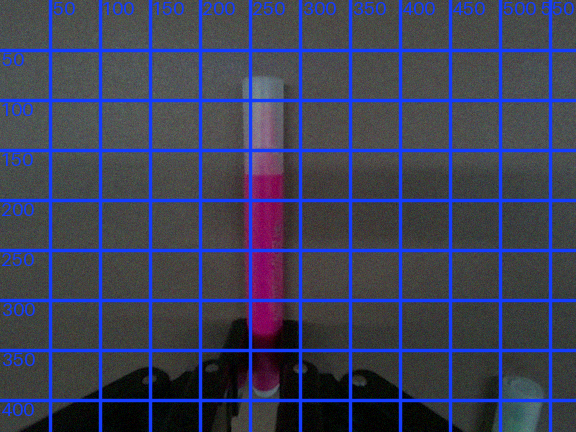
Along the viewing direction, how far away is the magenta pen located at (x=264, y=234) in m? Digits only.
0.130
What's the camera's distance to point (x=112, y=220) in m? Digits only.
0.148
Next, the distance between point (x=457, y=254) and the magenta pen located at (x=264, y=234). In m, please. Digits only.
0.082
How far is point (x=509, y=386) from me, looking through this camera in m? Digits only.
0.154
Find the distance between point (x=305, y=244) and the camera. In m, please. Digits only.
0.147
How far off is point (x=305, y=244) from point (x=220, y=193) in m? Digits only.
0.041
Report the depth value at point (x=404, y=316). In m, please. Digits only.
0.152
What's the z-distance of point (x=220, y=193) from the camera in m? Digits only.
0.144
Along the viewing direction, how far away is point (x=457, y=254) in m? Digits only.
0.145
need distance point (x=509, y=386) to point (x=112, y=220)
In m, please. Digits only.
0.189
